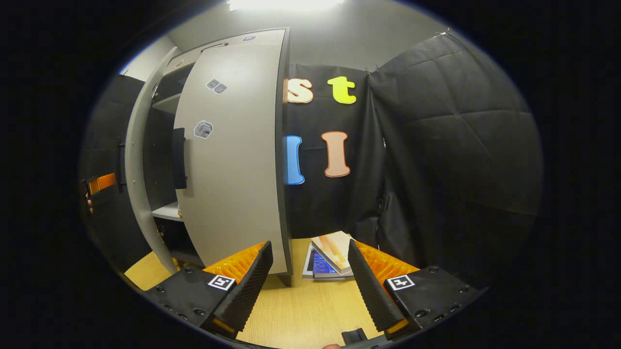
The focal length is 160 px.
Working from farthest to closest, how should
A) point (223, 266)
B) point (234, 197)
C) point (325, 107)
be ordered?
point (325, 107), point (234, 197), point (223, 266)

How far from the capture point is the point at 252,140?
0.306 meters

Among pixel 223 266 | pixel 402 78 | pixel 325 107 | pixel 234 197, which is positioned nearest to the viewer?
pixel 223 266

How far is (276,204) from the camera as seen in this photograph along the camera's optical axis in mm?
342

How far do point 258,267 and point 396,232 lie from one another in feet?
3.240

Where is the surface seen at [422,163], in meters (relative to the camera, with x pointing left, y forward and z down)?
(-0.542, 0.617, -0.083)

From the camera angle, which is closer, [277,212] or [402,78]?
[277,212]

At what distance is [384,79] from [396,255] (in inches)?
52.46

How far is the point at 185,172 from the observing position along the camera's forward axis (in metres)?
0.251

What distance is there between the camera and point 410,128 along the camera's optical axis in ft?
2.145

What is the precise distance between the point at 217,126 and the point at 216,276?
322mm

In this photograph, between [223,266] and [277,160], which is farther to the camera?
[277,160]

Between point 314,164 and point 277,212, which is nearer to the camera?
point 277,212

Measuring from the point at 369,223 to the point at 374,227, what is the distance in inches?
2.21

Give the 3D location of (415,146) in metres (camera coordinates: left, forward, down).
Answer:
(-0.528, 0.649, -0.185)

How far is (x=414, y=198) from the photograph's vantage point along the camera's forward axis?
0.699 m

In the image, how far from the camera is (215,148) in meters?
0.280

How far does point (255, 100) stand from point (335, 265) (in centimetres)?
62.5

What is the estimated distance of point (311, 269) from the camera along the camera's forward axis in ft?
1.655

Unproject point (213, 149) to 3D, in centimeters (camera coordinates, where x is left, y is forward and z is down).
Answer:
(21.0, 27.9, -7.1)

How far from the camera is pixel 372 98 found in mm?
947

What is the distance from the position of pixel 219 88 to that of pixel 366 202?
40.06 inches

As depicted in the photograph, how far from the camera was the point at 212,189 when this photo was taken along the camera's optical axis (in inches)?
11.41
